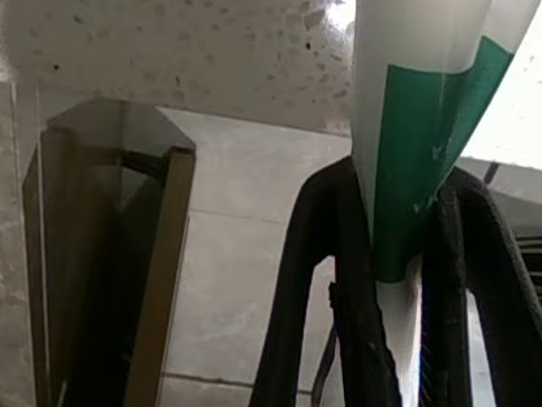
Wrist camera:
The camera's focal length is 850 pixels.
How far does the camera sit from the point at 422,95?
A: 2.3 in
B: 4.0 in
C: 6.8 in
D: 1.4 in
B: 4.0 in
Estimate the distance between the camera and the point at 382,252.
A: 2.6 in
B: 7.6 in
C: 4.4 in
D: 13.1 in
C: 4.4 in
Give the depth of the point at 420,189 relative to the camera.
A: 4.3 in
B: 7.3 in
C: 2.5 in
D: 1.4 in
A: 4.3 in
